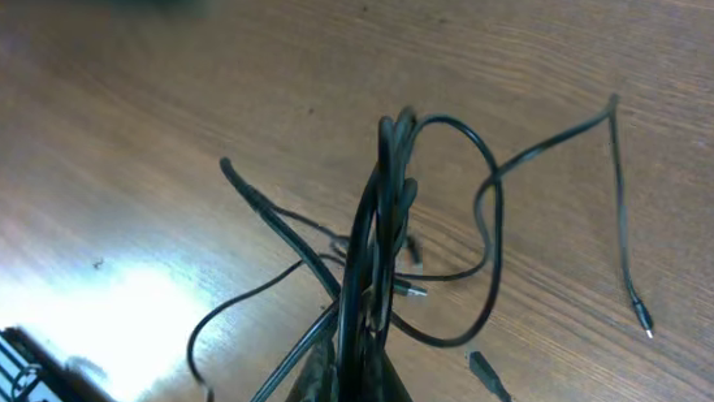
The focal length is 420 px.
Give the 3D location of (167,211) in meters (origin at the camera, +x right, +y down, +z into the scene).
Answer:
(-0.218, 0.012, 0.483)

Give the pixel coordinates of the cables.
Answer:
(392,224)

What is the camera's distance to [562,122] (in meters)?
0.357

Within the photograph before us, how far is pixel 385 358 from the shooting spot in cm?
8.3

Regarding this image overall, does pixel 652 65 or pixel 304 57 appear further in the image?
pixel 304 57

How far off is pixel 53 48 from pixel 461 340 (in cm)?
67.5

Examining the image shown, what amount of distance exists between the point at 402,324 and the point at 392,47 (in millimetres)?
268

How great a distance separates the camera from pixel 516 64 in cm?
37.9

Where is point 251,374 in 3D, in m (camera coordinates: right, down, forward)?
(-0.104, 0.170, 0.411)

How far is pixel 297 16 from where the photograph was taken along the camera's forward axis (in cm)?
47.2

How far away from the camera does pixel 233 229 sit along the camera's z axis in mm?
448

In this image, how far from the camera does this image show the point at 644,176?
32.9 centimetres

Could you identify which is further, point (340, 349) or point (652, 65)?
point (652, 65)

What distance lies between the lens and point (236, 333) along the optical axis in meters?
0.424

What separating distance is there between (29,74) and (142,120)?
25.1 cm

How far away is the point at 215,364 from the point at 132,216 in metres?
0.207

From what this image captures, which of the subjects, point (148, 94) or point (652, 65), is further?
point (148, 94)

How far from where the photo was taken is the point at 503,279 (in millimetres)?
350
